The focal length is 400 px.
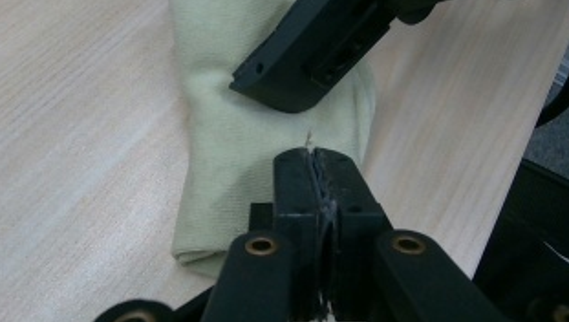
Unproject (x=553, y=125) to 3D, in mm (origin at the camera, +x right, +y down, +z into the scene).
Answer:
(601, -80, 890)

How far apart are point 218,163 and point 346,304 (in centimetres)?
4.8

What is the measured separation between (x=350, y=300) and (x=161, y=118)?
0.289 ft

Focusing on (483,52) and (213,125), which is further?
(483,52)

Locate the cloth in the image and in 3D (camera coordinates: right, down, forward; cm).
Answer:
[247, 154], at (-0.9, -0.2, 10.2)

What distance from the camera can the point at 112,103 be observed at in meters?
0.130

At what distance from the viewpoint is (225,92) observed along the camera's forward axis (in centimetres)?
10.9

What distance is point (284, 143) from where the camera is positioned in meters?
0.106

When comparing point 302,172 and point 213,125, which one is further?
point 213,125

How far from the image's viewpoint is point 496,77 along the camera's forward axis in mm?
163

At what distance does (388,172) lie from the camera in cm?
13.6

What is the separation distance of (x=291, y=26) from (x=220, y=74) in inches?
1.05

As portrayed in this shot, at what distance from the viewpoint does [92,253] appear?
10.9 cm

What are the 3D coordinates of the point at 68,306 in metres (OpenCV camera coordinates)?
(-0.057, 0.038, 0.103)

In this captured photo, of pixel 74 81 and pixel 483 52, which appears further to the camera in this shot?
pixel 483 52

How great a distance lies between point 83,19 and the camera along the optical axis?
0.142 metres

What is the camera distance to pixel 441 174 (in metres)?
0.140

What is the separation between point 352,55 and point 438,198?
60 millimetres
